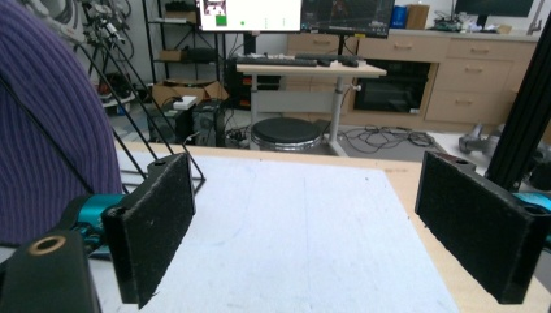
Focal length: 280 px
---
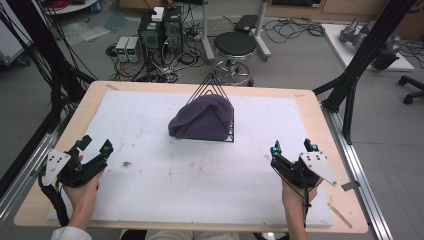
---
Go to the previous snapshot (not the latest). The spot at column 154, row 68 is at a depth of 322 cm.
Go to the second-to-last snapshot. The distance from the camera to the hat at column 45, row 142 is 22 cm.
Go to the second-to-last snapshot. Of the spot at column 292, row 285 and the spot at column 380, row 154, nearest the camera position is the spot at column 292, row 285.
